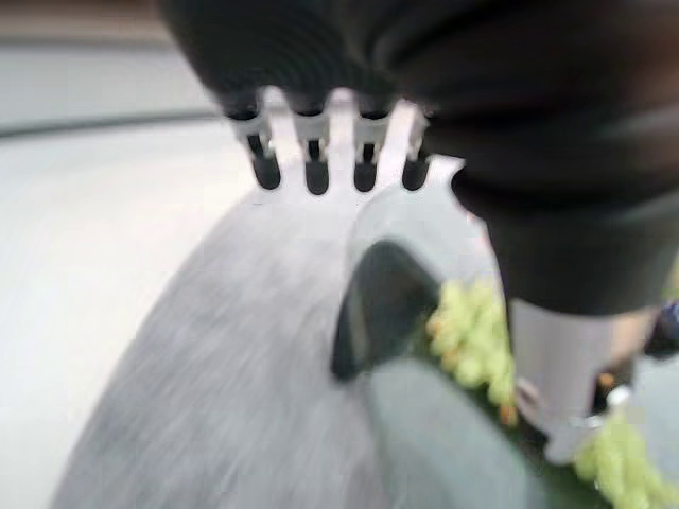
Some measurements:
Query: What's the depth of the spot at pixel 592,283 in this frame, in m? Leave out the unit.
Result: 0.052
Query: in the picture how much farther away the spot at pixel 5,436 is than the spot at pixel 460,155
Give it in m. Leave out the unit.
Result: 0.428
Query: Distance of the spot at pixel 502,467 relative to the spot at pixel 592,283, in m? Leave out the unit.
Result: 0.336
Query: Estimate depth: the spot at pixel 216,84. Give it in m. Leave out the unit.
Result: 0.086
Query: What's the depth to the spot at pixel 229,103, in m? Leave out the unit.
Result: 0.098
Query: Is the spot at pixel 502,467 nearer to the point the photo was taken from than the spot at pixel 335,35?
Result: No
